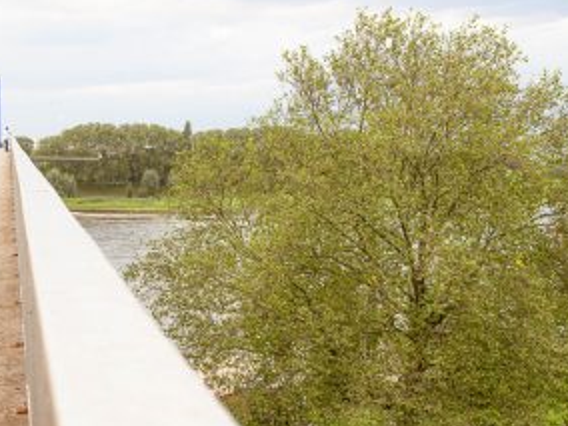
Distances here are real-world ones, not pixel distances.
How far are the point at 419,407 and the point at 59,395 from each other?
20.4 metres

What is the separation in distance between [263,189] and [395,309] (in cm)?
858

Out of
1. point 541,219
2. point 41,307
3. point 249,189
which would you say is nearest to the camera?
point 41,307

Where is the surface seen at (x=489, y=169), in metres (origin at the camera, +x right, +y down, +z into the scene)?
(5.45, -1.17, 25.18)

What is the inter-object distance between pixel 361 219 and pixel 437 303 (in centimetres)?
303

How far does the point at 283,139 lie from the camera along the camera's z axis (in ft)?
96.4

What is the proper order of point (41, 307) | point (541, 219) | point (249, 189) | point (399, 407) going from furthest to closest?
point (249, 189)
point (541, 219)
point (399, 407)
point (41, 307)

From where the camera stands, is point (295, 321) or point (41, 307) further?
point (295, 321)

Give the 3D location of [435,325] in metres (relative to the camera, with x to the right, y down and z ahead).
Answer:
(3.91, 2.90, 24.41)

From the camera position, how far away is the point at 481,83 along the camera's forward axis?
85.6 feet

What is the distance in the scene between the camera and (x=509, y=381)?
72.4 feet

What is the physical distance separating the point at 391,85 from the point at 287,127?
354 centimetres

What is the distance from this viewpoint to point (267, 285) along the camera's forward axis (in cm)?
2529

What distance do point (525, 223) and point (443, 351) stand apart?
4.71m

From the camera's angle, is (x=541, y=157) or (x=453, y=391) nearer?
(x=453, y=391)

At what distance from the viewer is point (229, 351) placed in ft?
85.1

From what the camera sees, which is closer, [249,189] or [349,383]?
[349,383]

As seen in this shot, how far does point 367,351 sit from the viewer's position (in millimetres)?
23813

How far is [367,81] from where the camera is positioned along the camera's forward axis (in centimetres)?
2846

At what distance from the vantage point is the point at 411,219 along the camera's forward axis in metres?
25.1

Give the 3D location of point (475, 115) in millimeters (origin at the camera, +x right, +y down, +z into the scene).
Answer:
(5155, -2643, 25593)

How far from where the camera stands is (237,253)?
2949cm

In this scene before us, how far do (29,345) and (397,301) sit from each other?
2151cm
